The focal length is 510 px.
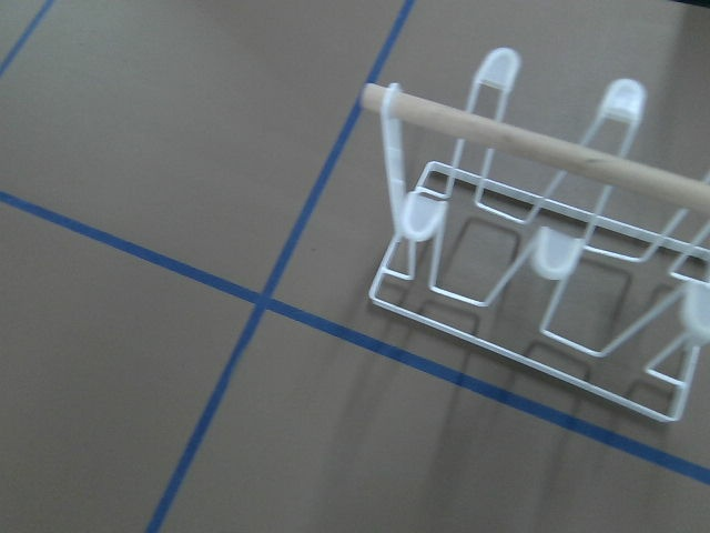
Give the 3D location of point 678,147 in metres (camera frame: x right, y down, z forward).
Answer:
(0.268, -0.098, 0.425)

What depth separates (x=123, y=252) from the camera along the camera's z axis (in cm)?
46.2

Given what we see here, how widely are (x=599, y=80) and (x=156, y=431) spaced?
479 mm

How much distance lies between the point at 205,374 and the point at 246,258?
10.3cm

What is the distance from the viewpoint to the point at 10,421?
0.422 m

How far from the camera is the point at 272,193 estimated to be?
462 mm

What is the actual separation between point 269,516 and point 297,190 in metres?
0.265

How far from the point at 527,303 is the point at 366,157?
18.9 centimetres

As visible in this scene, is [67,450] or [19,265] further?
[19,265]

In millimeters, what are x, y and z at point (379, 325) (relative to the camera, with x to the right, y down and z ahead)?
(19, 49, 407)

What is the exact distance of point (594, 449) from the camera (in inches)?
14.04

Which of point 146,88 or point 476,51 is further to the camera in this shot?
point 146,88

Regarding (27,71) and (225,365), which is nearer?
(225,365)

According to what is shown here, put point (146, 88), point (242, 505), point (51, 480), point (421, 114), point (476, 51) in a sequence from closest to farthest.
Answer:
point (421, 114)
point (242, 505)
point (51, 480)
point (476, 51)
point (146, 88)

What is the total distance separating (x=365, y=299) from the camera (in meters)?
0.416

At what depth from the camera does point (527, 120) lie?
0.453m

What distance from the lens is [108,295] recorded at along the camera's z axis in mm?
450

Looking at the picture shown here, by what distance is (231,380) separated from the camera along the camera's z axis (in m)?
0.409

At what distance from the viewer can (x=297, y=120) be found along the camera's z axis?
0.486m

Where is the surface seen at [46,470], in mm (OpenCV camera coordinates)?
(-245, 163, 404)

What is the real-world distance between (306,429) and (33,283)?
0.287 m

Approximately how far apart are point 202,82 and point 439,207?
357 millimetres

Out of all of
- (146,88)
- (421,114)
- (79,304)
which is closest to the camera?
(421,114)
